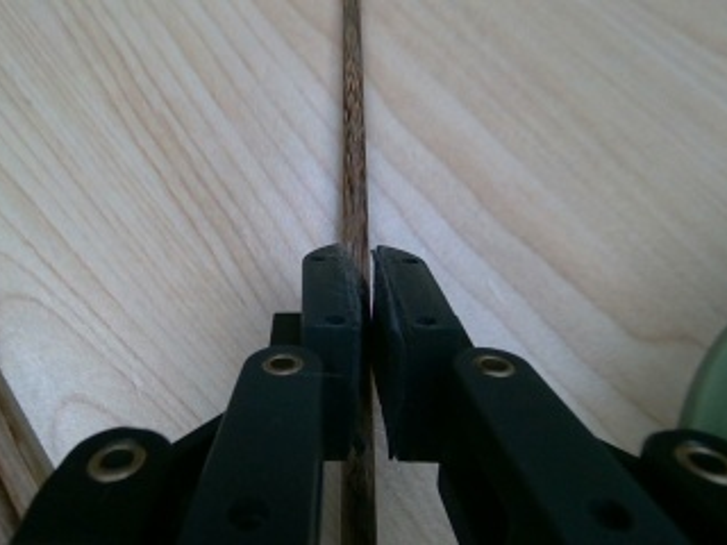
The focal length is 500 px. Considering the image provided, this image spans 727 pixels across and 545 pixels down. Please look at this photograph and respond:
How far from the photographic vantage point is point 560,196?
14.2 cm

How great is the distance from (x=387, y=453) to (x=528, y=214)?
7.8 cm

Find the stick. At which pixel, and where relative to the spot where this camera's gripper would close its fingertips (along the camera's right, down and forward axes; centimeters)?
(353,171), offset (-0.2, -3.4, 2.2)

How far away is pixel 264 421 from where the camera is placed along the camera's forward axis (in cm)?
5.9

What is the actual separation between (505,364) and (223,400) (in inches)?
2.46

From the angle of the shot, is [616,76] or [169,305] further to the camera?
[616,76]

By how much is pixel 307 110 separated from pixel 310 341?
3.37 inches

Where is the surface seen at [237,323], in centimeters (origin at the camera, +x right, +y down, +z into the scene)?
(-3.0, 1.2, 11.4)

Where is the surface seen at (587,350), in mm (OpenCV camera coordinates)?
(54, 19, 125)

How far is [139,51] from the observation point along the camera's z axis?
14.0cm

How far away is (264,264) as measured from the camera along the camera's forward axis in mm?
121

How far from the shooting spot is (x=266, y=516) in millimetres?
47

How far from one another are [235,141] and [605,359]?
0.110m

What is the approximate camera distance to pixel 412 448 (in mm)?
81

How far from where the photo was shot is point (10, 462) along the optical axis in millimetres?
93

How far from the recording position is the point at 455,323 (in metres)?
0.078

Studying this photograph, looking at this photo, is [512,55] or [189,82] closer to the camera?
[189,82]

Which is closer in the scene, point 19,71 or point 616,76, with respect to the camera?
point 19,71
